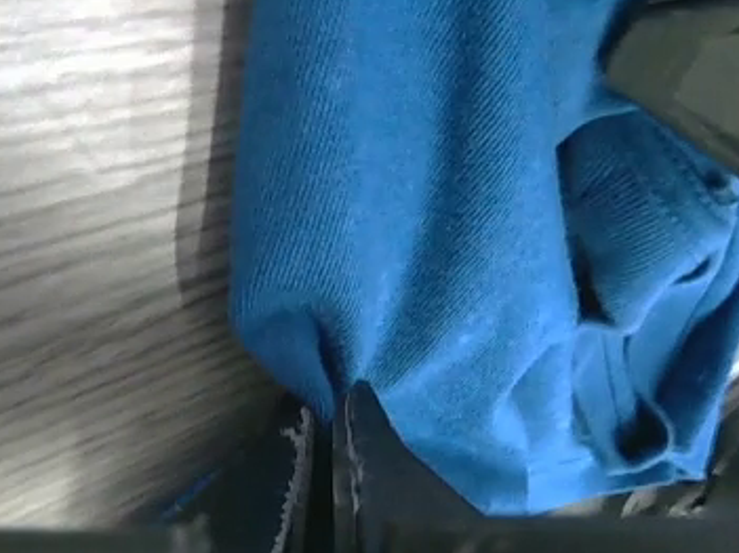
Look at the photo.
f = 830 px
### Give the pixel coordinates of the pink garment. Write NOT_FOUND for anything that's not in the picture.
NOT_FOUND

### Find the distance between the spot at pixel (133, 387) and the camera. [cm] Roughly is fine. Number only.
12

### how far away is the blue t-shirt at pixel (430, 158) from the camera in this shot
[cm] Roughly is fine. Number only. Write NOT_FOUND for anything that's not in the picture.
12

